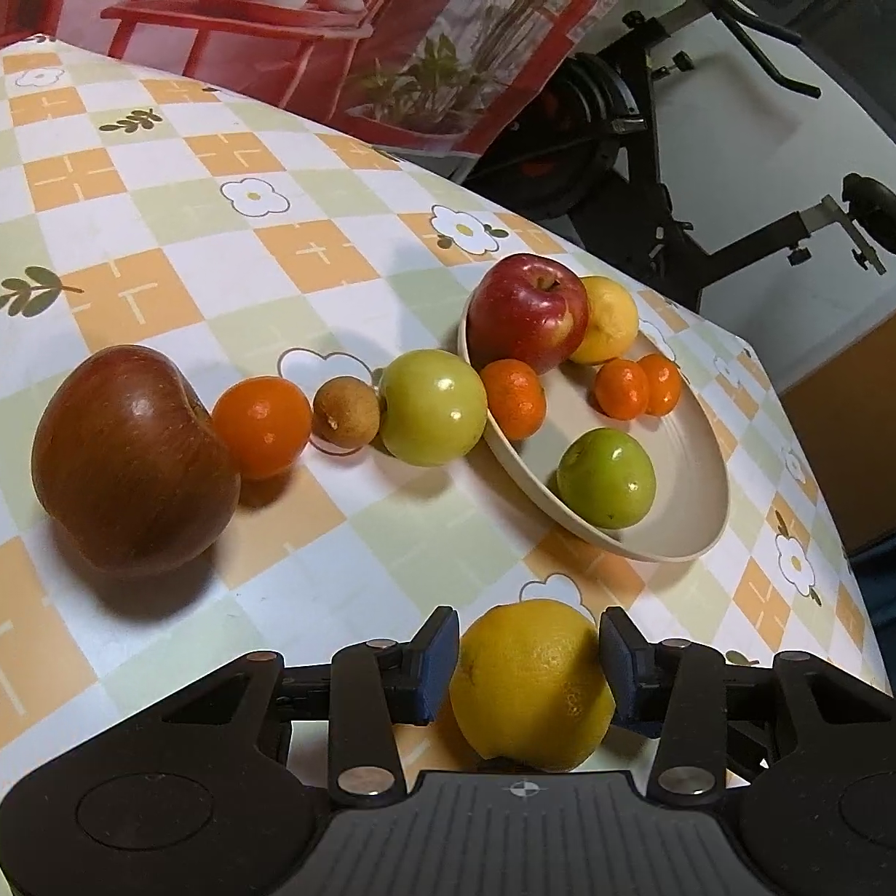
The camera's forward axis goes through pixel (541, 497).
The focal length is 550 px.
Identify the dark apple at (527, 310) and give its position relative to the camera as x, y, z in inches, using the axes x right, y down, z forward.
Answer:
(0.0, -3.3, 9.5)
